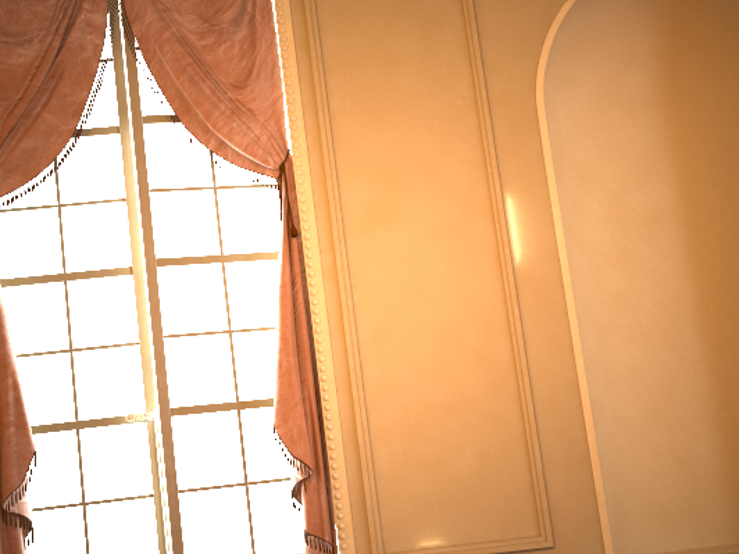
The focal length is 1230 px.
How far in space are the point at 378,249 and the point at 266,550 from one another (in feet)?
4.26

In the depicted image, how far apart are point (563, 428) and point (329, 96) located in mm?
1656

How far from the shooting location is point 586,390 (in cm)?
465

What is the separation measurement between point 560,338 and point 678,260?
66 centimetres

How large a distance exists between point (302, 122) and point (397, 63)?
18.3 inches

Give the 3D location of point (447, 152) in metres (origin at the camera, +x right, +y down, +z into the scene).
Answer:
(0.32, -0.50, 4.96)

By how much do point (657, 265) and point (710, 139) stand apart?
55 cm

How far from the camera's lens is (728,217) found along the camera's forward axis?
493 centimetres

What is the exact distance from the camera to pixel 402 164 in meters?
5.00

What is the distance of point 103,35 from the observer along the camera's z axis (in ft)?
17.0

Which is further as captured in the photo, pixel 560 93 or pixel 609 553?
pixel 560 93

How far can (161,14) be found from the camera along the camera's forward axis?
5.21 meters

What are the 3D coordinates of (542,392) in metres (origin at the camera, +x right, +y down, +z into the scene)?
(0.66, 0.44, 4.71)

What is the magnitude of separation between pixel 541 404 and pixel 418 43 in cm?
156

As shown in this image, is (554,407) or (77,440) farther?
(77,440)

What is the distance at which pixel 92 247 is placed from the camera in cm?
518

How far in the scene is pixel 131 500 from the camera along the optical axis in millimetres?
4986

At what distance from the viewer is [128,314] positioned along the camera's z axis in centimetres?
514

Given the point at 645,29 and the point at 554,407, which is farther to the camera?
the point at 645,29

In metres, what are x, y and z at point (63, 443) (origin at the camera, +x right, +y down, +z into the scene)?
(-1.25, 0.68, 5.00)

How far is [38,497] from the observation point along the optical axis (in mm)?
4948
